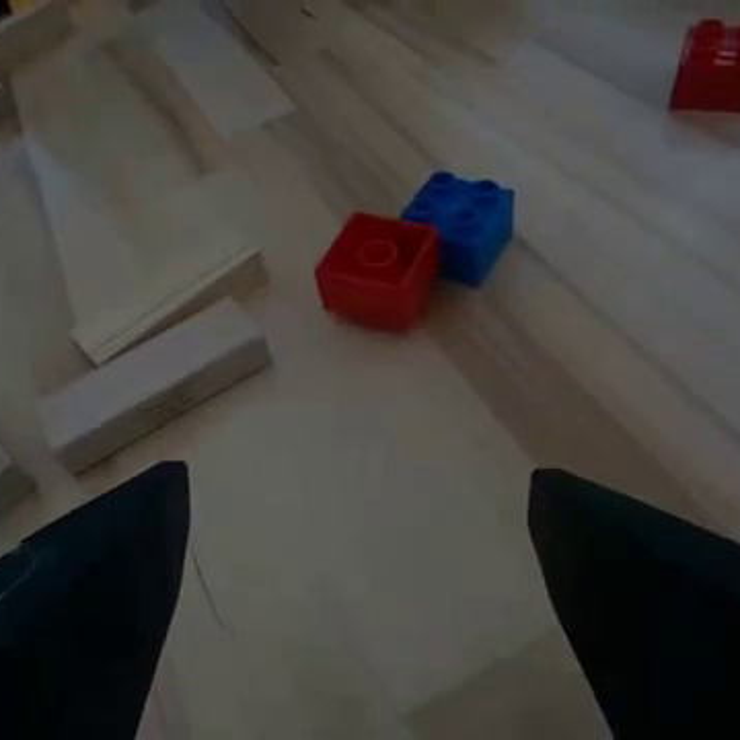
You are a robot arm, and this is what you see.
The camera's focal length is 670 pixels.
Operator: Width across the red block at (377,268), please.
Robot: 3.9 centimeters
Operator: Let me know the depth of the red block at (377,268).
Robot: 21.8 centimeters
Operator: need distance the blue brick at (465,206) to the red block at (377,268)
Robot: 4.1 centimeters
